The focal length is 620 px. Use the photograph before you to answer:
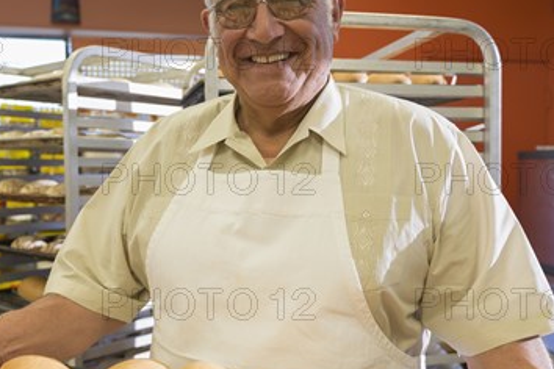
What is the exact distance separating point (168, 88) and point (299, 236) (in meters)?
1.94

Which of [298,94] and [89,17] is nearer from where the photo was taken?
[298,94]

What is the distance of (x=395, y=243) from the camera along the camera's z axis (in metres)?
1.31

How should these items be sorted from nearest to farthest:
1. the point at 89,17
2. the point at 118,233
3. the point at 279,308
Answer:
the point at 279,308
the point at 118,233
the point at 89,17

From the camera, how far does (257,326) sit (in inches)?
50.4

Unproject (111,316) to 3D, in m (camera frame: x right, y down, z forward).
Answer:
(-0.41, 0.32, 1.49)

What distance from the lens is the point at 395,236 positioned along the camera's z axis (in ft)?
4.31

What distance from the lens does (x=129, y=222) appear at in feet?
4.94

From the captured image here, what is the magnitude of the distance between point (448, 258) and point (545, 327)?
23 cm

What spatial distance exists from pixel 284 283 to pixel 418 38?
1.50m

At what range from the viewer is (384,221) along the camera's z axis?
1.32m

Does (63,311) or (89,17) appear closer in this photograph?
(63,311)

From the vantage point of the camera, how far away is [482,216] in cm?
132

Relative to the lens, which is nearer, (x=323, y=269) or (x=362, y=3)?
(x=323, y=269)

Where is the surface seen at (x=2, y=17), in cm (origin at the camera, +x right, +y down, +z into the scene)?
(-250, -151, 566)

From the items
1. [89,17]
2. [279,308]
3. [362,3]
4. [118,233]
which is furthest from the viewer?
[89,17]

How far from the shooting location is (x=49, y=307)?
1405 mm

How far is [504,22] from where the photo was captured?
4.41 metres

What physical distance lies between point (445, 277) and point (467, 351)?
0.16 meters

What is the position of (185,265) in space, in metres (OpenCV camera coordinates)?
(-0.20, 0.18, 1.37)

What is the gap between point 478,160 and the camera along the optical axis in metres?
1.42

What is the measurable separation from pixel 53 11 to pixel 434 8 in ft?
10.9

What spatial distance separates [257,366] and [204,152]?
0.52 metres
